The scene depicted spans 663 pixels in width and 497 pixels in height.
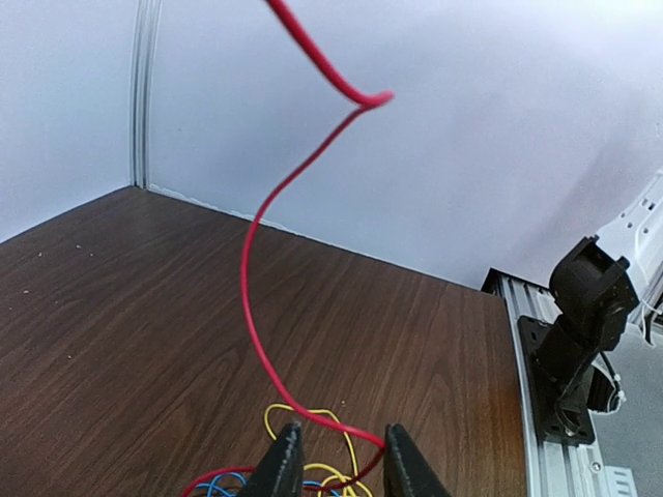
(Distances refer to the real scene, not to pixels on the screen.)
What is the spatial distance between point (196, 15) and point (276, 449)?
669 mm

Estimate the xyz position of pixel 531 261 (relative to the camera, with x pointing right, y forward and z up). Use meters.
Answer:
(0.307, 0.502, -0.004)

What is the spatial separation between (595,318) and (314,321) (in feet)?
0.91

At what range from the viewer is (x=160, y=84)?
1.818 ft

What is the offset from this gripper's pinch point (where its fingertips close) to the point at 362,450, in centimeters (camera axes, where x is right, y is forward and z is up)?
(1.5, 14.2, -9.1)

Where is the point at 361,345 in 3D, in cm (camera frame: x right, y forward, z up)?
(2.1, 34.1, -8.6)

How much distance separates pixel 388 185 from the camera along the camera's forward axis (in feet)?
1.71

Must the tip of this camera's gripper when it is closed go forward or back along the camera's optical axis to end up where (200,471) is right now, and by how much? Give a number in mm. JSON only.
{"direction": "forward", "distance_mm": 102}

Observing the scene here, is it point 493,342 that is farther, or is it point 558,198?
point 558,198

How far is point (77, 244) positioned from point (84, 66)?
317mm

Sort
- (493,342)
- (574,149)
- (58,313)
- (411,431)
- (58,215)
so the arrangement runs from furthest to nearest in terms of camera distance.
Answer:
(58,215) → (574,149) → (493,342) → (58,313) → (411,431)

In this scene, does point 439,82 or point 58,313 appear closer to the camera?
point 58,313

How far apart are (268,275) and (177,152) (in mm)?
372

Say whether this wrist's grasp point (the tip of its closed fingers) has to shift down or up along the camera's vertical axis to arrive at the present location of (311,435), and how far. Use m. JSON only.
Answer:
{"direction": "down", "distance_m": 0.080}

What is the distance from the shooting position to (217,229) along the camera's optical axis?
0.50 metres

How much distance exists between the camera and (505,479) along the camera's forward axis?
220mm

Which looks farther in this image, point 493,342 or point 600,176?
point 600,176

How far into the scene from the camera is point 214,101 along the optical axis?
1.773ft

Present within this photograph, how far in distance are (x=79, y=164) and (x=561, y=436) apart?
0.79 m

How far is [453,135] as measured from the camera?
1.507ft

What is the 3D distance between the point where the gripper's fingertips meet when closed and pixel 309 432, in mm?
171

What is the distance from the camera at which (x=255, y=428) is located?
237 mm

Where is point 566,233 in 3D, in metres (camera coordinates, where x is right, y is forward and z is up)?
(0.351, 0.465, 0.040)

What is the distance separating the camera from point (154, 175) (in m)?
0.65

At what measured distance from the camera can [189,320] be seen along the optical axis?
323mm

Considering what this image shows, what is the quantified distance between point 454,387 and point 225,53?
0.59 meters

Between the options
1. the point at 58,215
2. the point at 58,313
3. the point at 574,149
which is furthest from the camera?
the point at 58,215
